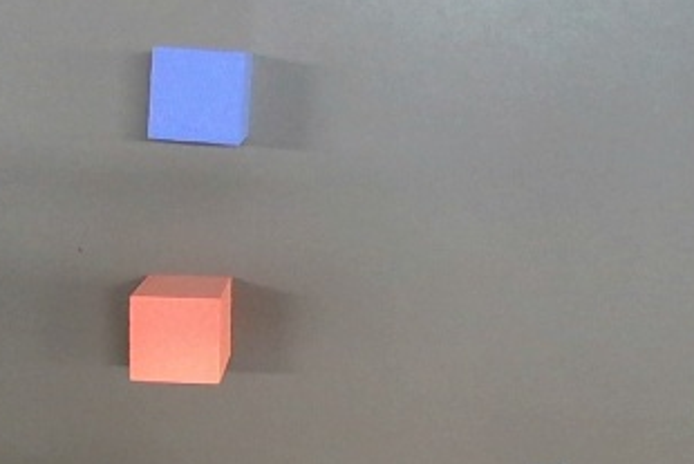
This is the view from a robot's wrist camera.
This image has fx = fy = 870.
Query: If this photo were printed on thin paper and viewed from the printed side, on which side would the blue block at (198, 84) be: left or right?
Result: left
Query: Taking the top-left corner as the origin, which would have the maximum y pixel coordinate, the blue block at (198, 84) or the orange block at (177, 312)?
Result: the orange block
